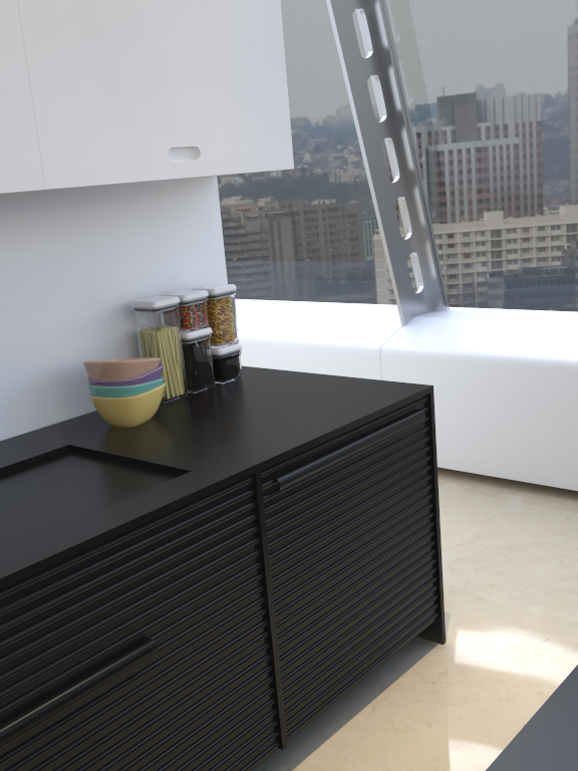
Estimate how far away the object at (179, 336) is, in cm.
285.0
